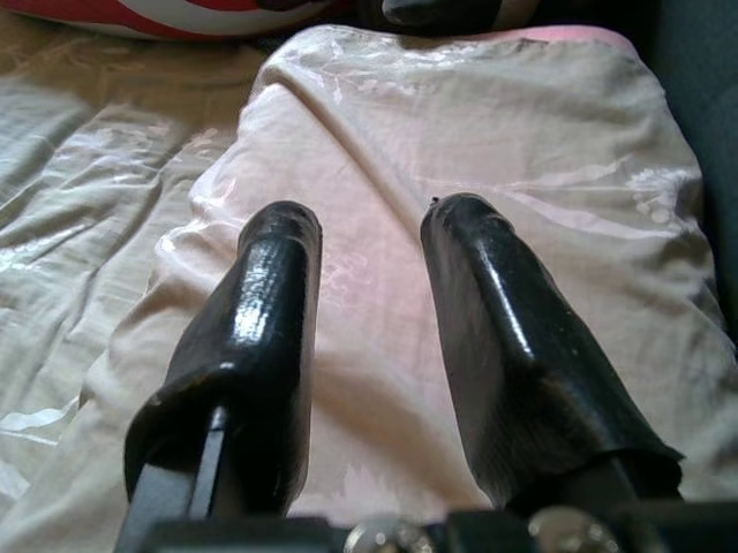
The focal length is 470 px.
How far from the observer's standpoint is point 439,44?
0.41m

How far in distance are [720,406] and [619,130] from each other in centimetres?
18.6

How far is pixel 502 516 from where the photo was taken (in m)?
0.05

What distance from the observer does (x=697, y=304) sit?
0.26m

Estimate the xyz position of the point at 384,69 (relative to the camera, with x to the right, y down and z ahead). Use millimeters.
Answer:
(13, -172, 389)

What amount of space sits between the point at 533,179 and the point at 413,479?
0.20 m

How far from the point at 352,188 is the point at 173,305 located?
0.429 ft

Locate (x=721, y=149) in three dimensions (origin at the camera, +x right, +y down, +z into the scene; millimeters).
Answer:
(250, -88, 325)

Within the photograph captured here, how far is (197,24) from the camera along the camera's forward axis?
0.56 metres

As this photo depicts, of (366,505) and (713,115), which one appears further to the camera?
(713,115)

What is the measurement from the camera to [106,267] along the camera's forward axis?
424 mm

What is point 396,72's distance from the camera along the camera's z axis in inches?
15.16

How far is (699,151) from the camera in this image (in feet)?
1.14

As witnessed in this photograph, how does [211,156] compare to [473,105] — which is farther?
[211,156]

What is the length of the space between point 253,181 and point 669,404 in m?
0.28

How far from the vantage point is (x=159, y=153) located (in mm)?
512

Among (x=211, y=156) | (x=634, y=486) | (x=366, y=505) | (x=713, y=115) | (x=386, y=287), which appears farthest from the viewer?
(x=211, y=156)

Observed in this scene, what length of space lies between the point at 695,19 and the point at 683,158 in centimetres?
15.4

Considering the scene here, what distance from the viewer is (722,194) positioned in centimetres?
31.8

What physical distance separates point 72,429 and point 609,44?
1.529ft

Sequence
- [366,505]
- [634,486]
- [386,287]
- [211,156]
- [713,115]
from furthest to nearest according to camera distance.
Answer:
[211,156], [713,115], [386,287], [366,505], [634,486]

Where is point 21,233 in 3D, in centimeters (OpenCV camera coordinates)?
(-33.9, -3.9, 44.6)

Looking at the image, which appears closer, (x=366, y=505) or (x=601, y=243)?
(x=366, y=505)
